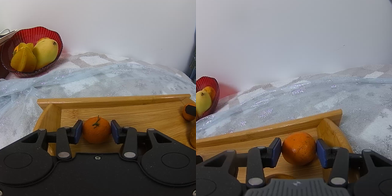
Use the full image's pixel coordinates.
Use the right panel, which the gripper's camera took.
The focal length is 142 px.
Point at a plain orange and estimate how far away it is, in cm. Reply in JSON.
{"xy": [299, 149], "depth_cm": 13.5}
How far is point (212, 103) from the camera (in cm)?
42.0
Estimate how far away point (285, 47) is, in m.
0.455
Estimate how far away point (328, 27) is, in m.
0.402
